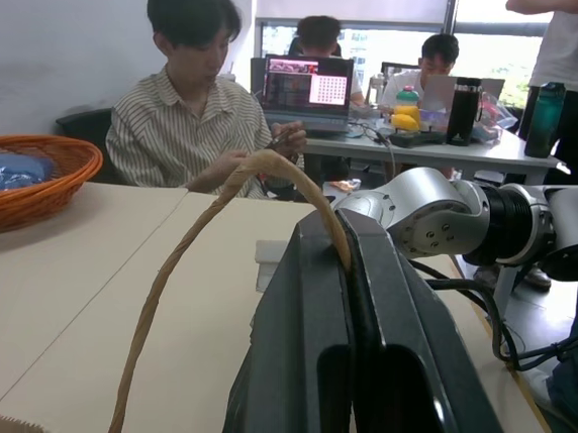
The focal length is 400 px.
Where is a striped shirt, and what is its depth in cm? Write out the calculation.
Pixel: (161, 145)
Edges: (110, 156), (247, 92)
Apparent size = √((247 − 110)² + (156 − 92)²) = 151 px
True size ≈ 38.8 cm
Depth = focal length × true size ÷ apparent size = 400 × 38.8 ÷ 151 = 102.8 cm
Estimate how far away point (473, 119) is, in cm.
123.4
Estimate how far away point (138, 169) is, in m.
0.970
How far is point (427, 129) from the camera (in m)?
1.344
